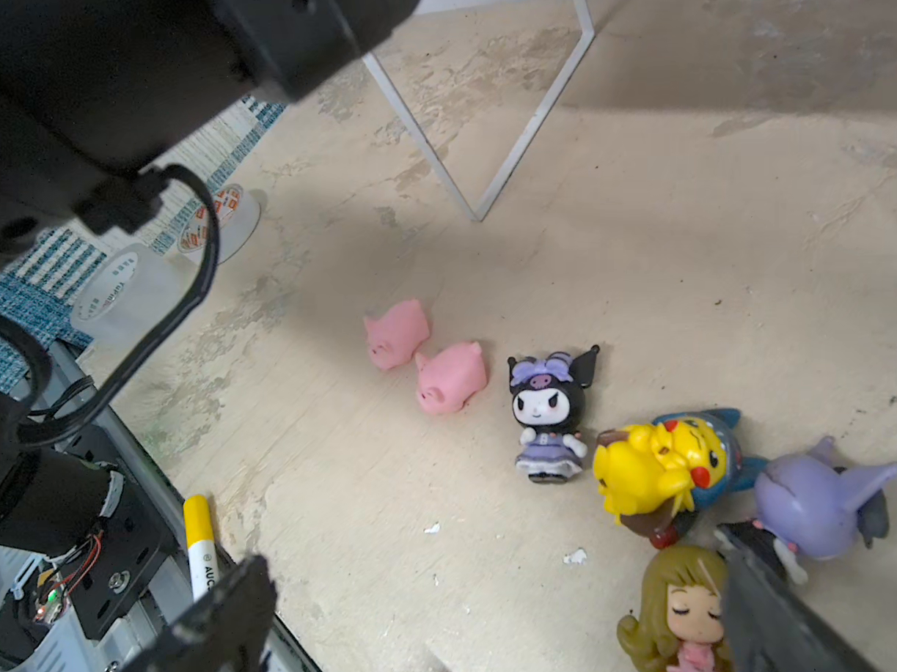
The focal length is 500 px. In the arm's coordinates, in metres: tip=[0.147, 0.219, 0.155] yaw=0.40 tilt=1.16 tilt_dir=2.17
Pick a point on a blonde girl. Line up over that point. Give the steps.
Blonde girl: pixel (686, 628)
Where the gripper would land: (628, 646)
Error right in the image ≈ 0.022 m
Error up in the image ≈ 0.004 m
Image right, in the arm's axes = (cos(yaw), sin(yaw)) = (cos(0.40), sin(0.40)) = (0.921, 0.389)
Image up, in the arm's axes = (-sin(yaw), cos(yaw)) = (-0.389, 0.921)
Move = error right × image right + error up × image up = 0.022 × (0.921, 0.389) + 0.004 × (-0.389, 0.921) = (0.019, 0.012) m
Target = tip + move = (0.147, 0.219) + (0.019, 0.012) = (0.166, 0.231) m
Distance to move = √(0.019² + 0.012²) = 0.022 m
Lined up before the move (within 0.02 m)? 0.022 ≥ 0.02, so no
